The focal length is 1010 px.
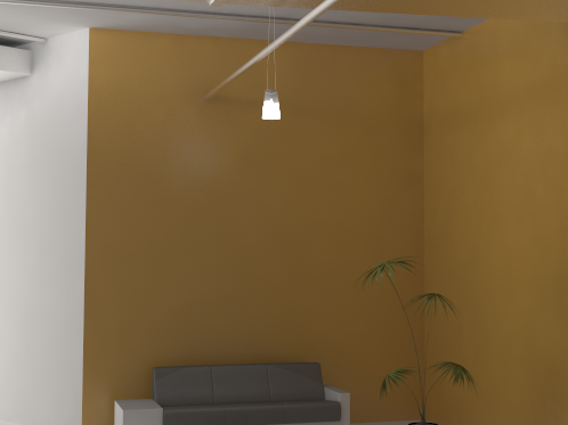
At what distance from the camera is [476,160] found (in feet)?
35.9

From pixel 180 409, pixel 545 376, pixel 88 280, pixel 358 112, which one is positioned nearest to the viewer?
pixel 545 376

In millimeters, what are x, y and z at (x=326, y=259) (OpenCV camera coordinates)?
(507, 550, 11946)

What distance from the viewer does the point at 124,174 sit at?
11.4 metres

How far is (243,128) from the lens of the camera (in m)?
11.7

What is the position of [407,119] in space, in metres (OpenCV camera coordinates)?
(1.51, -1.14, 12.30)

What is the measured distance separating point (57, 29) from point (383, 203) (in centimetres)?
429

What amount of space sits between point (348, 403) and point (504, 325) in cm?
189

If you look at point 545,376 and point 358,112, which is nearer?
point 545,376

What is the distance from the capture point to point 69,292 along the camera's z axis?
37.4 ft

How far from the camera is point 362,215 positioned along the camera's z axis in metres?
12.1

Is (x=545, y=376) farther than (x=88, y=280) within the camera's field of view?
No

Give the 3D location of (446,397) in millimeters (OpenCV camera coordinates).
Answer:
(1868, 2120, 11614)

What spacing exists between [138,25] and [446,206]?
4.05 m

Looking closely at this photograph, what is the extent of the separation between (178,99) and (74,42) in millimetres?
1331

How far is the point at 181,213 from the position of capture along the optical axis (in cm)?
1150

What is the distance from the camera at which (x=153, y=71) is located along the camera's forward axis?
1149 centimetres

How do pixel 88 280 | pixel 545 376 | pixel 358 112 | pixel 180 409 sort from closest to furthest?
pixel 545 376, pixel 180 409, pixel 88 280, pixel 358 112

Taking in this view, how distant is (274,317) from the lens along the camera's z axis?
11.7 meters

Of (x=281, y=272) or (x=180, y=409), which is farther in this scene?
(x=281, y=272)

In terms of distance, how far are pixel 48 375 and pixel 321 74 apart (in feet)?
15.4

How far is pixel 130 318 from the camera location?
37.1 feet

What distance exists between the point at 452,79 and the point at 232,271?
11.0 feet
